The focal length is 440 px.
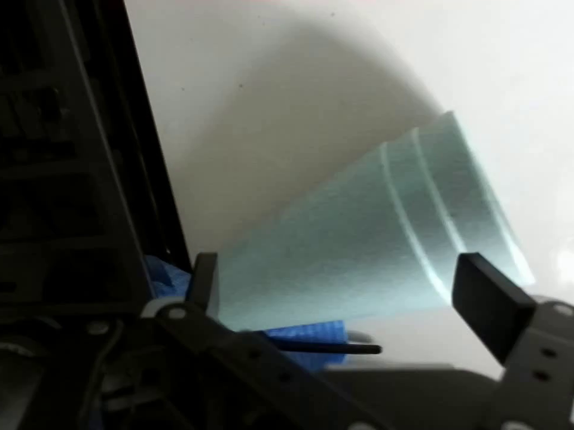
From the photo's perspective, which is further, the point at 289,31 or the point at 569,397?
the point at 289,31

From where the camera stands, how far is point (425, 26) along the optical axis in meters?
0.236

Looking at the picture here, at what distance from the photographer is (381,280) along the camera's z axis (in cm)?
22.0

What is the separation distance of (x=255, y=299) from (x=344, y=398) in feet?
0.566

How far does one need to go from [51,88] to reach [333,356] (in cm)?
25.4

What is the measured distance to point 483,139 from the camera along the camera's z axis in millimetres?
256

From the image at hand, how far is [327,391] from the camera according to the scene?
0.257 ft

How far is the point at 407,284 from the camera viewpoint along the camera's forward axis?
0.217 metres

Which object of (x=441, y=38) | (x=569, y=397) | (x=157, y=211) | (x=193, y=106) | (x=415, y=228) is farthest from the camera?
(x=157, y=211)

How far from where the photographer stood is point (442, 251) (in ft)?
0.668

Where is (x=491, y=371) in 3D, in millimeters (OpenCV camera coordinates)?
(144, 111, 322)

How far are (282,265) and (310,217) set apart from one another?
30 millimetres

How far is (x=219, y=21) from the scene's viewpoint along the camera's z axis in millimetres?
247

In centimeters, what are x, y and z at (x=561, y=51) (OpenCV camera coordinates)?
(13.9, -8.3, 23.4)

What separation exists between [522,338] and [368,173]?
0.136m

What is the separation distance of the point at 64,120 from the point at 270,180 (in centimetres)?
12.9

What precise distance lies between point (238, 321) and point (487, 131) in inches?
7.00

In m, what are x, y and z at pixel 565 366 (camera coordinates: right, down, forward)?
(0.055, 0.030, 0.091)

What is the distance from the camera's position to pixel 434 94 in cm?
24.9

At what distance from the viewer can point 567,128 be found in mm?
249

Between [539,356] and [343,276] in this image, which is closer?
[539,356]

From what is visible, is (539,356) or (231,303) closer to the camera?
(539,356)

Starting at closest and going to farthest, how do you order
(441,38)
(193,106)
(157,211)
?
(441,38) → (193,106) → (157,211)
